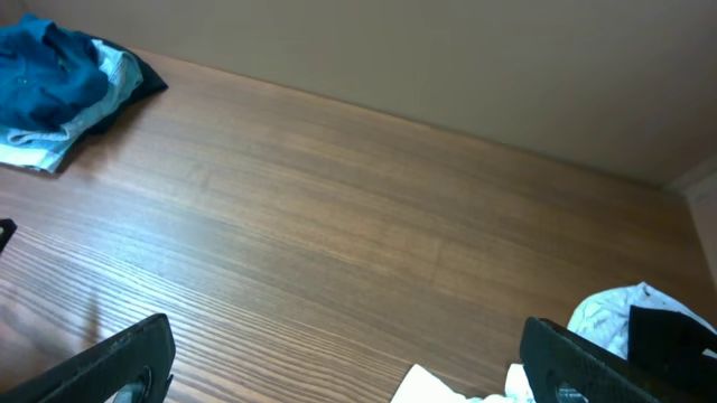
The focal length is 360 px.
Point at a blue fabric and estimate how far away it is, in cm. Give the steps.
Pixel: (53, 82)
Edges: (54, 24), (54, 130)
Apparent size = 130 - 24 = 106 px
Real size: about 19.0 cm
Depth = focal length * real size / apparent size = 360 * 19.0 / 106 = 64.5 cm
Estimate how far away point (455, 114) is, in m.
0.78
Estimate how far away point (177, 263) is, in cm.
57.3
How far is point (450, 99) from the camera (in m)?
0.75
